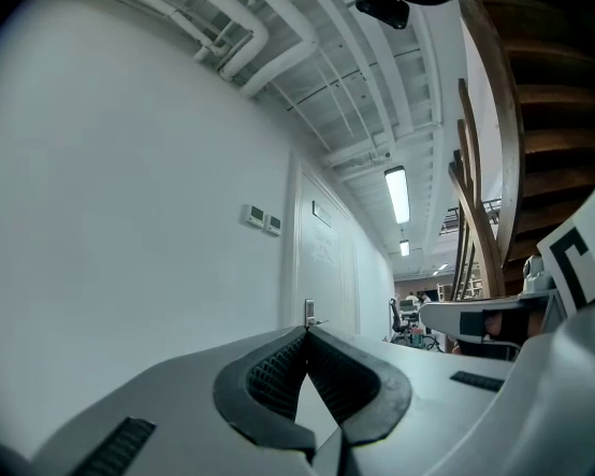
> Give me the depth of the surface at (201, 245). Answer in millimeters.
~493 mm.
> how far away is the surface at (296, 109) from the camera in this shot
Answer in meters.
~1.005 m.
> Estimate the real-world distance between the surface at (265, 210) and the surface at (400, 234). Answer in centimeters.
~387.1 cm.
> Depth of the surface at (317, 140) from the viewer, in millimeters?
~1513 mm.
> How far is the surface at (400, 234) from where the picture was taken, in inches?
~140.8 in.
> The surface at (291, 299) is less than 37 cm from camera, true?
No.
